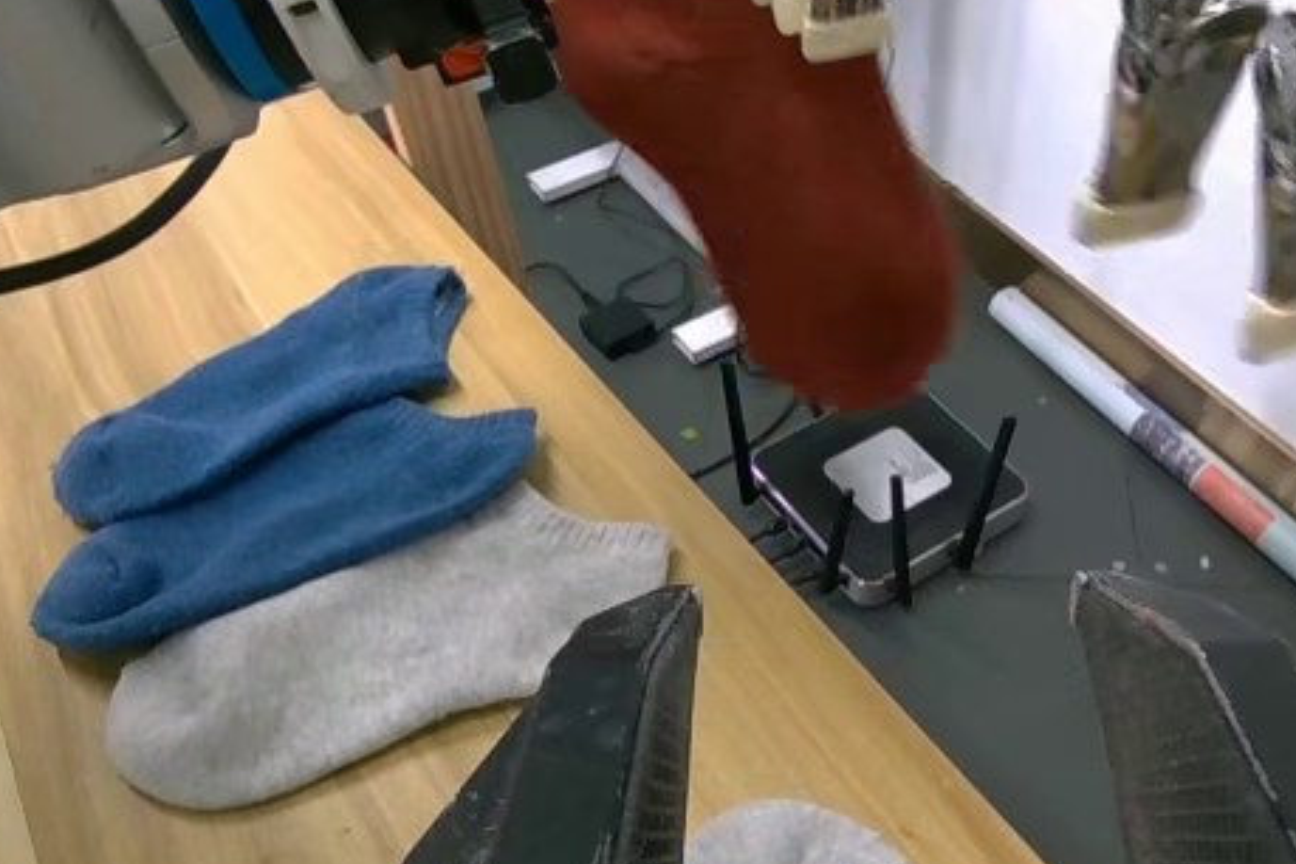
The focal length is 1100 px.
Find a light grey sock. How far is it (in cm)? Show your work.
Position in the image: (264, 698)
Edges: (116, 769), (658, 529)
Apparent size = sqrt((658 - 116)**2 + (769 - 529)**2) = 593 px
Actual size ~ 19.0 cm
Distance from the camera = focal length * actual size / apparent size = 1100 * 19.0 / 593 = 35.2 cm
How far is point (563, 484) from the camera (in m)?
0.41
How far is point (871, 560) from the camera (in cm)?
115.1
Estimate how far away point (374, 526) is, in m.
0.39
